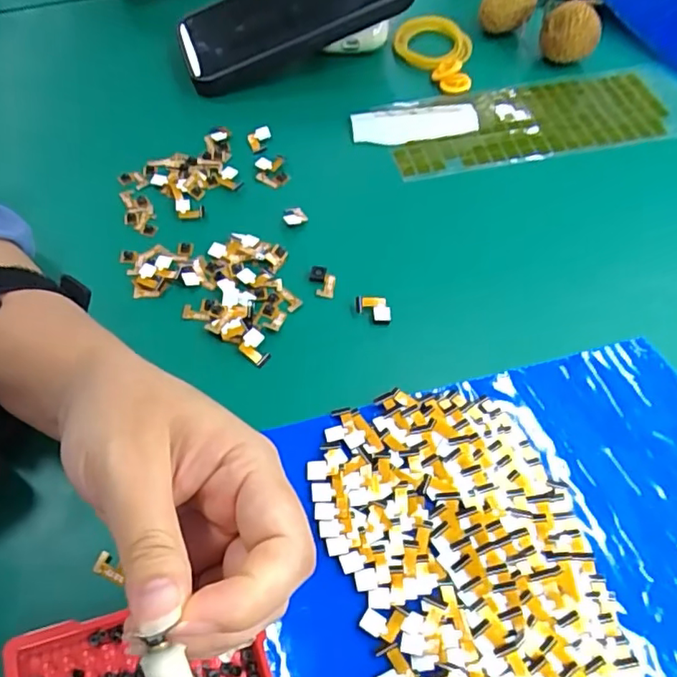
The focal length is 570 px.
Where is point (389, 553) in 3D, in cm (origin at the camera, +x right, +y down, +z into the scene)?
(2.1, 9.2, 24.0)

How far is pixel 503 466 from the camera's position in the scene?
10.65 inches

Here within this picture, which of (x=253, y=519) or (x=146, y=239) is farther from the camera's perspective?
(x=146, y=239)

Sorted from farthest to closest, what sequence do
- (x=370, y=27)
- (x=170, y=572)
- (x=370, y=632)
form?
(x=370, y=27) > (x=370, y=632) > (x=170, y=572)

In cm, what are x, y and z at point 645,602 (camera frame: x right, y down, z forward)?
(12.3, 11.0, 24.7)

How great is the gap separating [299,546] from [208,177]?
27.6 cm

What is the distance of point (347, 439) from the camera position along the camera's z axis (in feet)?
0.88

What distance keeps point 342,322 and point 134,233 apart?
0.442 feet

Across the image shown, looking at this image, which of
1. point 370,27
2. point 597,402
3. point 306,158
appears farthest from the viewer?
point 370,27

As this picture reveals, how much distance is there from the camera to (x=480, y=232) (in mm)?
400

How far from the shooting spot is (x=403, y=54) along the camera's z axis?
1.501ft

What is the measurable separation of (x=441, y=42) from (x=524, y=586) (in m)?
0.40

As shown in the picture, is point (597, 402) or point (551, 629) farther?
point (597, 402)

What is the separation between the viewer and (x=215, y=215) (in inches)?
13.65

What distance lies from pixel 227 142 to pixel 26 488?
258mm

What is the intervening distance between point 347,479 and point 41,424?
13.6 cm

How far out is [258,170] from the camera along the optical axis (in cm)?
37.0

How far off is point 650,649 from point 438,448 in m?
0.11

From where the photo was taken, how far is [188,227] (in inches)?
13.26

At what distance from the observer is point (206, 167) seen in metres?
0.36

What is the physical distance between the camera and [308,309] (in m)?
0.32

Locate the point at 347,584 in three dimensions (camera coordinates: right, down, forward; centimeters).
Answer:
(0.3, 10.4, 23.2)

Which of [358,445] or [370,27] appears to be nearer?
[358,445]
